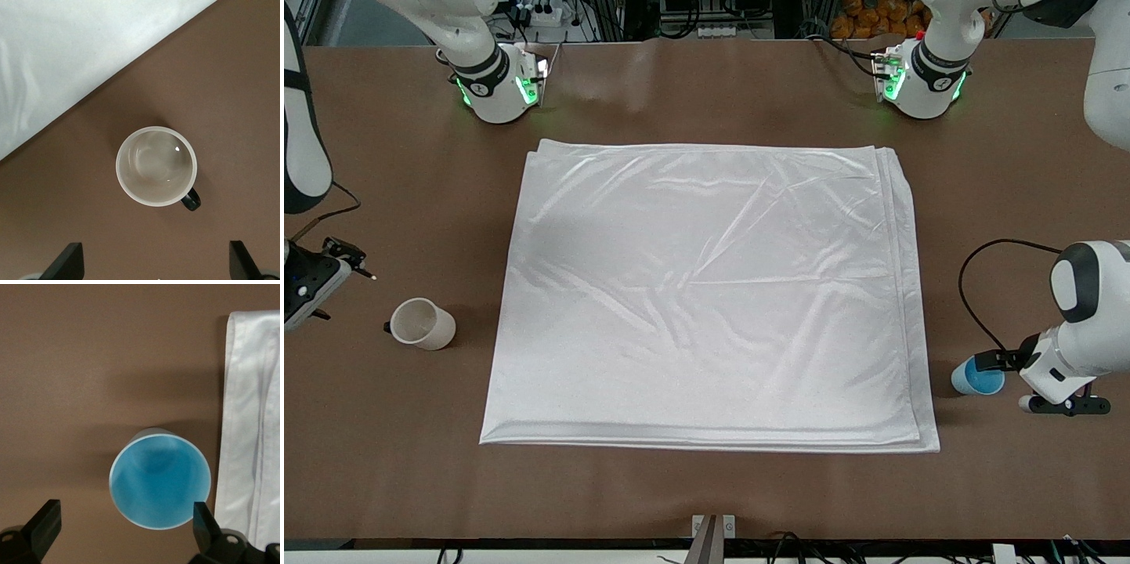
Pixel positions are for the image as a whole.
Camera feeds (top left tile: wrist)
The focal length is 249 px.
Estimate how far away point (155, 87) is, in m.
0.36
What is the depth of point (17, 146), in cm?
37.3
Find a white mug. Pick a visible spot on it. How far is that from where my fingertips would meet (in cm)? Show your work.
Where the fingertips would meet: at (157, 245), depth ≈ 16.4 cm
White mug: at (155, 166), depth ≈ 37.2 cm
Forward = object depth - fingertip depth = 37.2 - 16.4 = 20.8 cm
Right of the fingertips ≈ -1.5 cm
Down from the fingertips ≈ -4.2 cm
Distance = sqrt(forward^2 + right^2 + down^2) = sqrt(20.8^2 + (-1.5)^2 + (-4.2)^2) = 21.3 cm
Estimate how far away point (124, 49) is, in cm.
35.2
